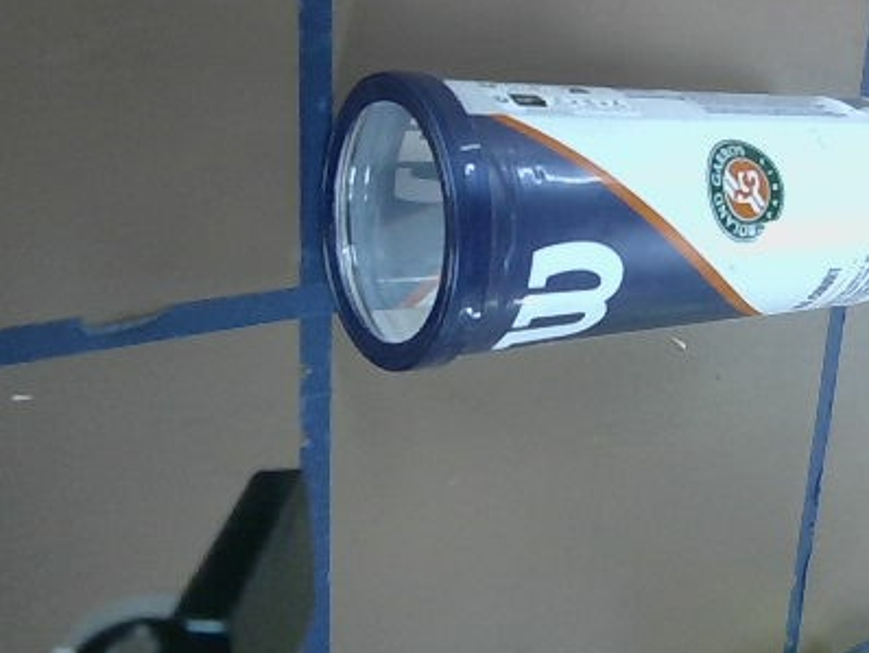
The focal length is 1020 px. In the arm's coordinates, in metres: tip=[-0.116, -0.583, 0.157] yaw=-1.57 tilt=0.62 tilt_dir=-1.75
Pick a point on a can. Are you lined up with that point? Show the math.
Can: at (503, 217)
Spot straight below the gripper: (259, 233)
Offset right in the picture ≈ 0.034 m
Offset up in the picture ≈ 0.017 m
Picture right, in the arm's axes = (cos(yaw), sin(yaw)) = (cos(-1.57), sin(-1.57)) = (0.001, -1.000)
Picture up, in the arm's axes = (-sin(yaw), cos(yaw)) = (1.000, 0.001)
Move = offset right × picture right + offset up × picture up = 0.034 × (0.001, -1.000) + 0.017 × (1.000, 0.001) = (0.017, -0.034) m
Target = tip + move = (-0.116, -0.583) + (0.017, -0.034) = (-0.099, -0.617) m
Length of the move = √(0.017² + (-0.034)²) = 0.038 m
Lined up (within 0.02 m)? 0.038 ≥ 0.02, so no
